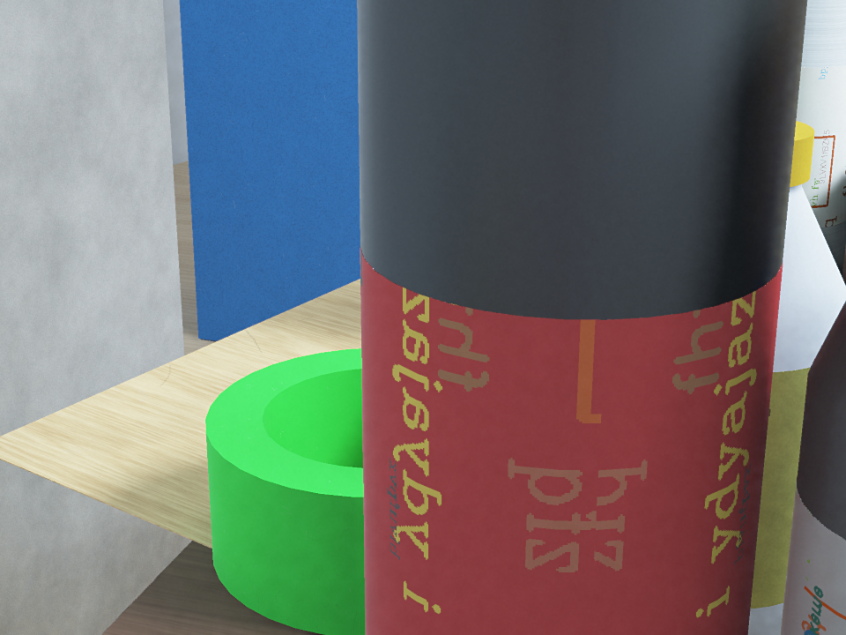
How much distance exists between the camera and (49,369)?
97.6 cm

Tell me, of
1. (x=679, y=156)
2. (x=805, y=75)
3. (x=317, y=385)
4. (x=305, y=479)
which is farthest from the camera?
(x=805, y=75)

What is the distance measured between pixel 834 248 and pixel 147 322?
21.80 inches

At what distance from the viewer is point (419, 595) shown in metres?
0.314

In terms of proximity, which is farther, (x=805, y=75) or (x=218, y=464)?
(x=805, y=75)

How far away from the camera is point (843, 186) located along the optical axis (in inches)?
27.39

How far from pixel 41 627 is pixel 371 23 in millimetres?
806

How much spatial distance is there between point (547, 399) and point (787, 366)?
0.152 metres

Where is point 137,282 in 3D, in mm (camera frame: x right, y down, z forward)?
(-203, -25, 1072)

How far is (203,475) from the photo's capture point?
55.2 centimetres

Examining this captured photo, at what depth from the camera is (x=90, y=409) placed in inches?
23.82

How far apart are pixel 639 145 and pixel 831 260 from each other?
0.578 ft

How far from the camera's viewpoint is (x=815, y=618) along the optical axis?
0.294 metres

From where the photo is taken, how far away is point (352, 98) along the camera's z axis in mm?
2490

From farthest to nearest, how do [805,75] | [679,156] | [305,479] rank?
1. [805,75]
2. [305,479]
3. [679,156]

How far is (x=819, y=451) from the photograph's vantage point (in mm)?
286

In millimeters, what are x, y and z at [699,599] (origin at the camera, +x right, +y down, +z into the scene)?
(56, 58, 308)

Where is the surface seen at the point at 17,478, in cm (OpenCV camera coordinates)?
(-25.7, 10.2, 95.5)

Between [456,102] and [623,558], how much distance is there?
9.6 cm

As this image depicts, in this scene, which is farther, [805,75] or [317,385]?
[805,75]

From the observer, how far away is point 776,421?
42.1cm

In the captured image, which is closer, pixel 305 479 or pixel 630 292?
pixel 630 292

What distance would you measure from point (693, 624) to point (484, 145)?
0.365ft
